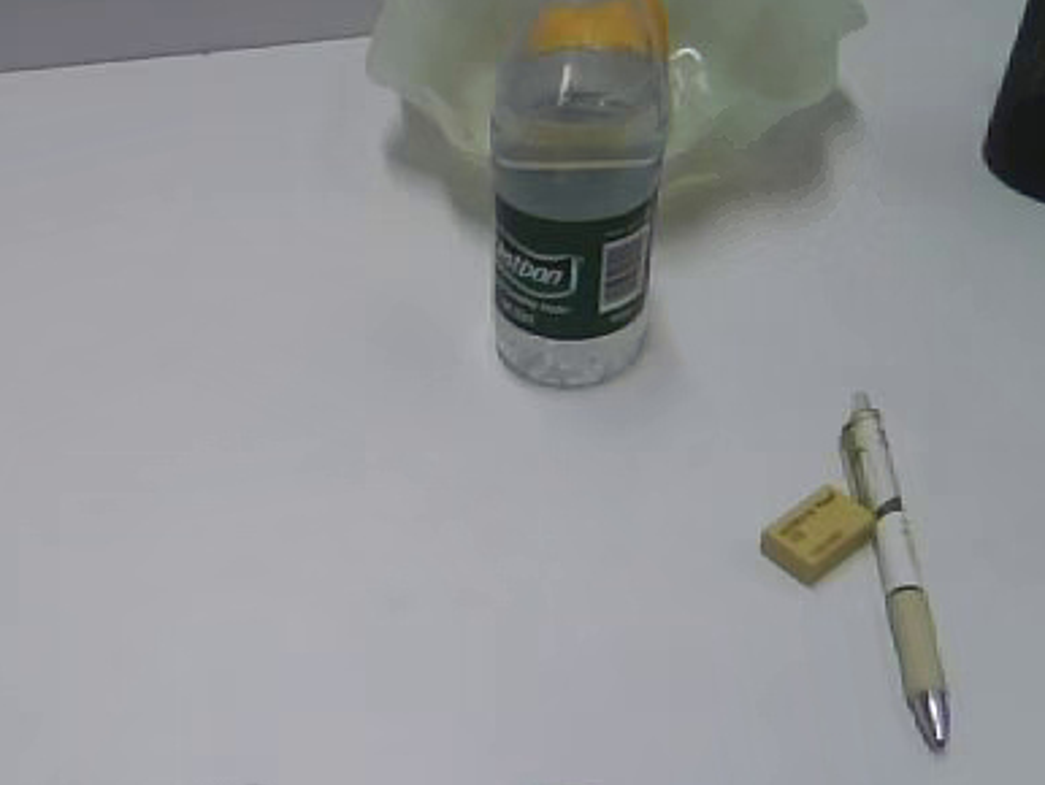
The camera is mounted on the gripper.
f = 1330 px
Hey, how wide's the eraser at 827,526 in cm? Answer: 2.2 cm
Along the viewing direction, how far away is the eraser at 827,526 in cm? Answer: 44.0 cm
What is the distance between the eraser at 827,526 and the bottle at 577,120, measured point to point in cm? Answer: 15.6 cm
